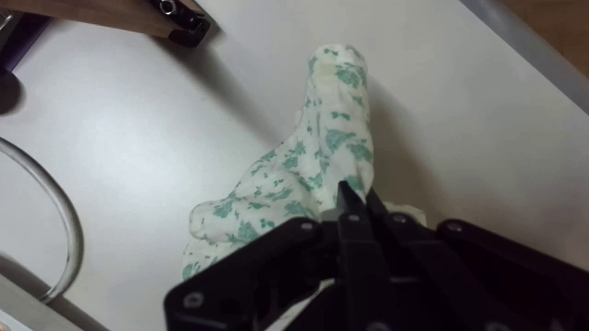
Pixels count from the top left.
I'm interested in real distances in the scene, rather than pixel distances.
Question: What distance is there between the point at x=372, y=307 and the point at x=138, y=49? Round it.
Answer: Just about 31 cm.

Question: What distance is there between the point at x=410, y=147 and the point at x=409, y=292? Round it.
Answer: Just about 24 cm.

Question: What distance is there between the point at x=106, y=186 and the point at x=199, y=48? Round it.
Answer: Just about 15 cm.

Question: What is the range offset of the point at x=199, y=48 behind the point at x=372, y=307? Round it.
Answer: Around 23 cm deeper.

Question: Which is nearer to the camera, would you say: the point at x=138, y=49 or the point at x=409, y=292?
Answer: the point at x=409, y=292

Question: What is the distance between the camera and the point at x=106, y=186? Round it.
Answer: Depth: 30 cm.

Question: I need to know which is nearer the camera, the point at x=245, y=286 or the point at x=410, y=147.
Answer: The point at x=245, y=286, by the look of it.

